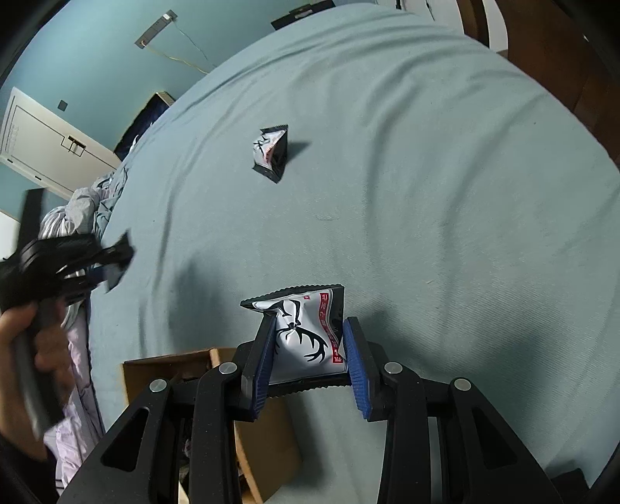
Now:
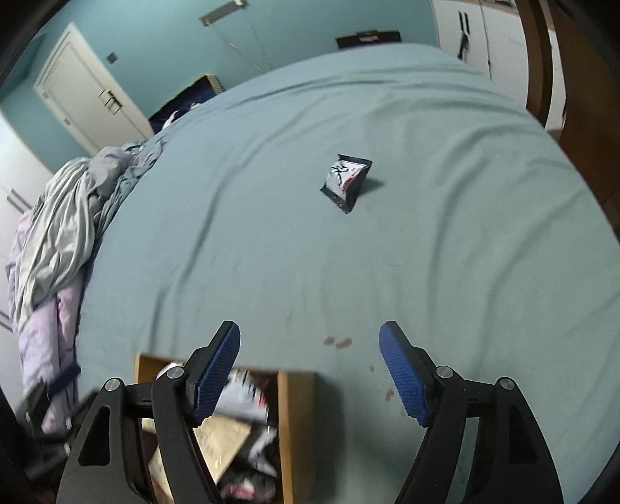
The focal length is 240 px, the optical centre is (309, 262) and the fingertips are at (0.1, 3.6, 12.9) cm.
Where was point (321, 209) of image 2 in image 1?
[254, 186]
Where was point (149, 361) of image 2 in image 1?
[135, 366]
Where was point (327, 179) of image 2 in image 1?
[254, 156]
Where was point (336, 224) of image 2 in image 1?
[269, 196]
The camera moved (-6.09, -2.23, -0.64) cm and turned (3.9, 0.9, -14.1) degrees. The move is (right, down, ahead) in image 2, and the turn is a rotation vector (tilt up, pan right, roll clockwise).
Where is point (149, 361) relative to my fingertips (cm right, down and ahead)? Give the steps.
Match in image 1: (135, 366)
Lens distortion: too large to triangulate
Estimated depth: about 20.2 cm
Right of the camera: about -17.5 cm
Down from the camera: about 10.8 cm
Offset = (right, down, depth) - fingertips = (-17.5, 10.8, 20.2) - (0.1, 3.6, 12.9) = (-17.6, 7.2, 7.3) cm
Between the fingers? no
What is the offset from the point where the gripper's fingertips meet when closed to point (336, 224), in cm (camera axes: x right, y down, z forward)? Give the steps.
Match in image 1: (269, 196)
Lens distortion: small
Without the rotation = (269, 196) rotated by (-3.9, -0.9, 14.1) degrees = (281, 205)
Shift in x = 281 - 336 = -55 px
Pixels from centre = 281 - 309 = -28 px
Depth = (focal length * move right - pixels from centre * move ahead) / shift = (240 * (-6.09) - (-28) * (-0.64)) / (-55) = (-1461.6 - 17.92) / (-55) = -1479.52 / (-55) = 26.9 cm
Right of the camera = (x - centre x) * depth / focal length = (336 - 309) * 26.9 / 240 = 3.0 cm
Down from the camera = (y - centre y) * depth / focal length = (224 - 262) * 26.9 / 240 = -4.3 cm
Offset = (right, down, depth) - fingertips = (3.0, -4.3, 26.9) - (0.1, 3.6, 12.9) = (2.9, -7.9, 14.0) cm
Between the fingers? no
